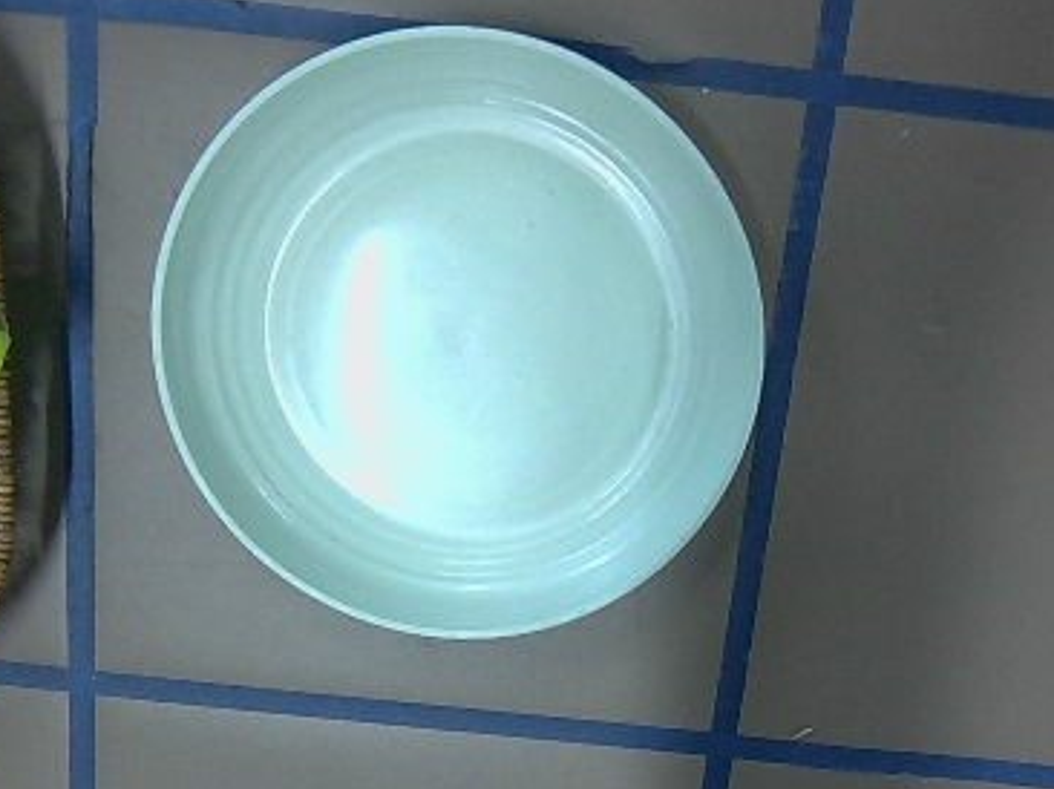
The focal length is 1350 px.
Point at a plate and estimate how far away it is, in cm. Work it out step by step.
Location: (462, 309)
Edge pixels: (154, 331), (761, 331)
Size in pixels = 761 - 154 = 607 px
Actual size: about 19.5 cm
Depth = focal length * actual size / size in pixels = 1350 * 19.5 / 607 = 43.4 cm
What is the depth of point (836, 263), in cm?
45.0
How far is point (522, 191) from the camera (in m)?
0.437
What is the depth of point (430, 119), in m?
0.427
